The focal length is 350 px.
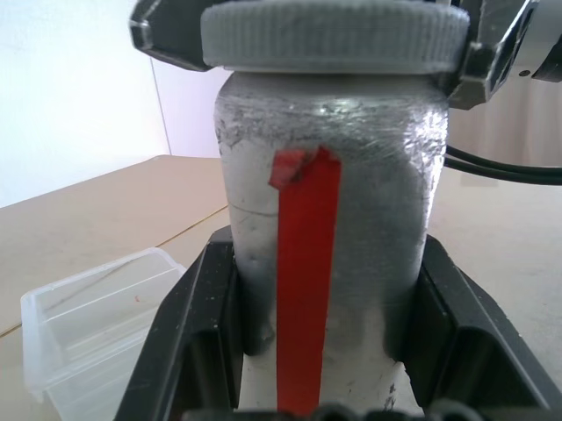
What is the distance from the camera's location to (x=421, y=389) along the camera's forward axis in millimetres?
69

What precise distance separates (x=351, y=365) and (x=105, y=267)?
25.0 centimetres

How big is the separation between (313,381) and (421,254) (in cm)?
3.4

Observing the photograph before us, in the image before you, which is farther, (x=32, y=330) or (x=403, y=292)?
(x=32, y=330)

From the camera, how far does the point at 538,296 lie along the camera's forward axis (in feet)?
0.809

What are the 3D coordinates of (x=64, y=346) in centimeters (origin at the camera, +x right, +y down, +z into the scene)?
(-14.5, 9.0, 22.7)

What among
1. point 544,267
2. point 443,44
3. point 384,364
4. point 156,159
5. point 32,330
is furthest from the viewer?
point 156,159

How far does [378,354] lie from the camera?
73 mm

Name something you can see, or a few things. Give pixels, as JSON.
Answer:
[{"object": "jar", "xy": [330, 201]}]

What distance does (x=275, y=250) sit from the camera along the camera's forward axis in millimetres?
64

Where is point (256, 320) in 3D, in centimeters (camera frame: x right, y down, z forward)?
(-0.5, 2.3, 7.3)

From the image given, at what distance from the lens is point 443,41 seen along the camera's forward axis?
54mm

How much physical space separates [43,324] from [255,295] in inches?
8.88

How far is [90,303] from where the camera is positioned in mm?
259

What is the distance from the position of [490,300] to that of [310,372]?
1.48 inches

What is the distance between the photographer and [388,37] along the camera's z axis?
5.2 centimetres

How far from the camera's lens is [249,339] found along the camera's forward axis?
3.01 inches

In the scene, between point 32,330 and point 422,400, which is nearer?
point 422,400
